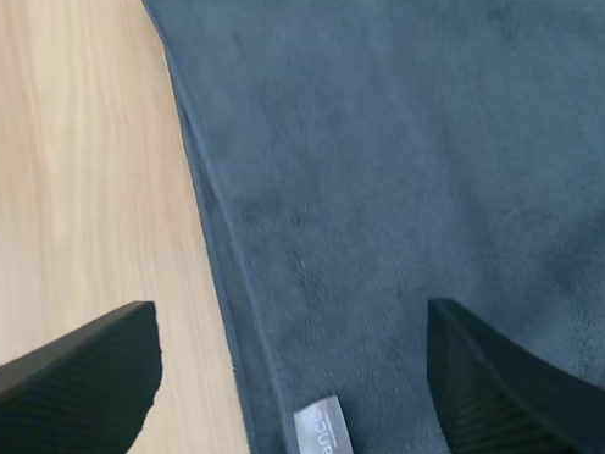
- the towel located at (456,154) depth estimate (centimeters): 29
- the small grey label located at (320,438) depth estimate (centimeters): 26
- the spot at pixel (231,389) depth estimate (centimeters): 27
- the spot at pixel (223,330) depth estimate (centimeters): 28
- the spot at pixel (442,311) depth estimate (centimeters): 10
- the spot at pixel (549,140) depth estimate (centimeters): 28
